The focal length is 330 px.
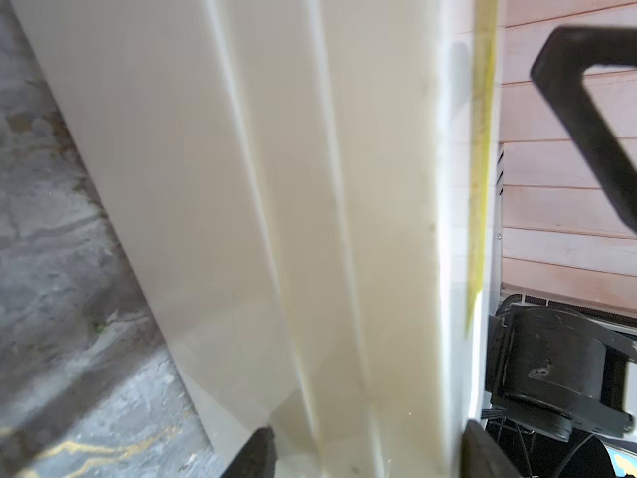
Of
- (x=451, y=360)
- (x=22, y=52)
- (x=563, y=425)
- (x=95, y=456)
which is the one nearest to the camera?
(x=451, y=360)

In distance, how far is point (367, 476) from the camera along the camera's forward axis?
0.086m

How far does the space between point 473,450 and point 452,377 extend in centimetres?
2.9

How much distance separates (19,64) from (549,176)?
1.768ft

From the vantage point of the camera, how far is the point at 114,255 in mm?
105

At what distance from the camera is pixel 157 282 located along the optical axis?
10.3 centimetres

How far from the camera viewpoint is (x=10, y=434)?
93mm

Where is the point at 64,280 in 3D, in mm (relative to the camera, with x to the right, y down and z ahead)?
(-65, 10, 97)

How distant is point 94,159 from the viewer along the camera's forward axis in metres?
0.091

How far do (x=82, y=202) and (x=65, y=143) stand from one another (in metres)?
0.014

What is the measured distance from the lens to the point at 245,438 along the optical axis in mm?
114

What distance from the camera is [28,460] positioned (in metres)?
0.096

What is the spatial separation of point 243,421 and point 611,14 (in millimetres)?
488

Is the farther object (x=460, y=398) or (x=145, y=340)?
(x=145, y=340)

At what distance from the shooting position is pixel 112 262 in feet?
0.343

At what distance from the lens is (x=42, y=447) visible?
0.098 m

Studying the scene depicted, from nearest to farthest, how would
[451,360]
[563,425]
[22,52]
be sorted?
[451,360]
[22,52]
[563,425]

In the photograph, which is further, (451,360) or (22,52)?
(22,52)

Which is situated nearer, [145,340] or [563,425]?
[145,340]

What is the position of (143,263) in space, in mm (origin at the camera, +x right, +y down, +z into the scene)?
(-48, 7, 102)

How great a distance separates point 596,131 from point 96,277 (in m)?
0.156

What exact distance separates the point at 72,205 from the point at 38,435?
57mm

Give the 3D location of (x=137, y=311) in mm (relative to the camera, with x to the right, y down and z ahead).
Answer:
(-55, 21, 112)
